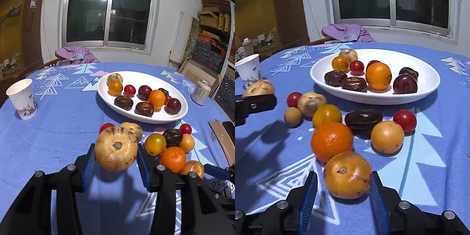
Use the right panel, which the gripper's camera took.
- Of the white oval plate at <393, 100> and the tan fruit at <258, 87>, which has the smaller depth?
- The tan fruit
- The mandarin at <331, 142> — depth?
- 15.0 cm
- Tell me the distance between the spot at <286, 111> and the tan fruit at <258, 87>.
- 6.5 cm
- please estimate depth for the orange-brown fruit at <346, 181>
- 11.5 cm
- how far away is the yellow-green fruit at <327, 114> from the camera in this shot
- 18.7 cm
